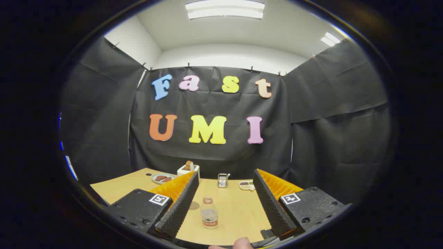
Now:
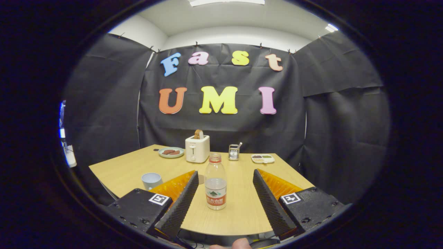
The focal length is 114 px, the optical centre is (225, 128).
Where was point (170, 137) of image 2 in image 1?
[161, 163]
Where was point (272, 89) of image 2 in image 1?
[259, 118]
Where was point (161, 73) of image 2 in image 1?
[152, 95]
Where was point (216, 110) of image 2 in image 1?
[205, 140]
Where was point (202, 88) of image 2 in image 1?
[191, 117]
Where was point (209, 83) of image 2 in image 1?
[199, 112]
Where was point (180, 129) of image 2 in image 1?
[170, 156]
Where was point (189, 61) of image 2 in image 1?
[180, 85]
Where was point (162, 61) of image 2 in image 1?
[153, 82]
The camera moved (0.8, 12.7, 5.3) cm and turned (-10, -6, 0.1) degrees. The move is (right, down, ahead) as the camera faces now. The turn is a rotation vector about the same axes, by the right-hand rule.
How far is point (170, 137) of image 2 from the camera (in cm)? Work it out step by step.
Match in image 1: (161, 163)
Lens distortion: too large to triangulate
Depth by eye ≈ 103.8 cm
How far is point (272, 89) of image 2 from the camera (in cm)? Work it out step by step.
Match in image 1: (259, 118)
Lens distortion: too large to triangulate
Depth by eye ≈ 94.5 cm
